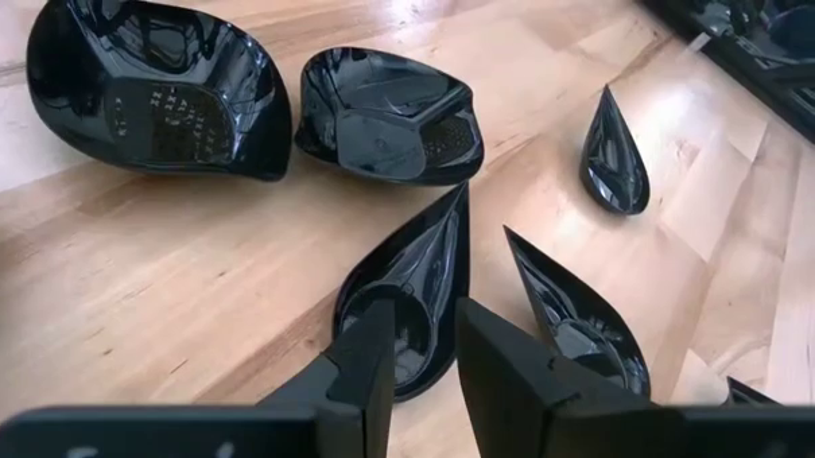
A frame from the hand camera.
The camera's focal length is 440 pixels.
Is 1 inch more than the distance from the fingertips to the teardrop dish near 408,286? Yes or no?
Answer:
no
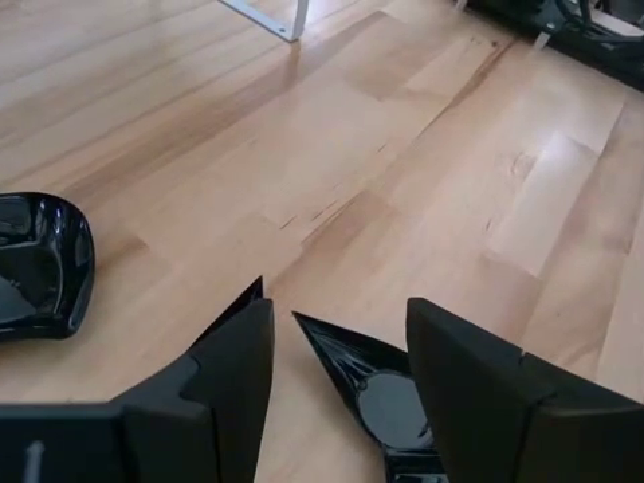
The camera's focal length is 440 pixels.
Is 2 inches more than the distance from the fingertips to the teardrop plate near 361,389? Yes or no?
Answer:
no
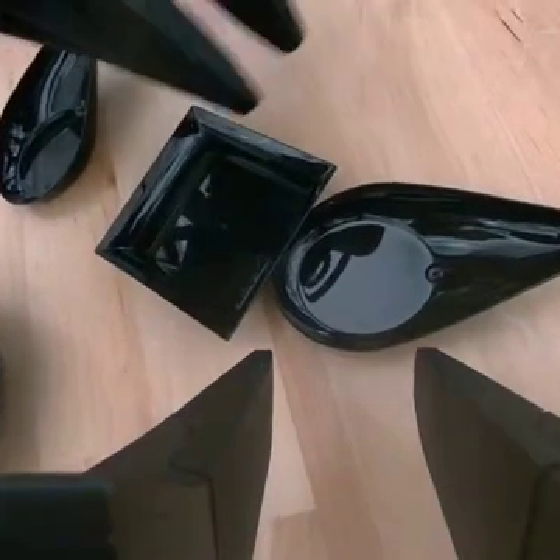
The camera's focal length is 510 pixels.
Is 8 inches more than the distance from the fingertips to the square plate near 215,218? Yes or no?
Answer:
yes
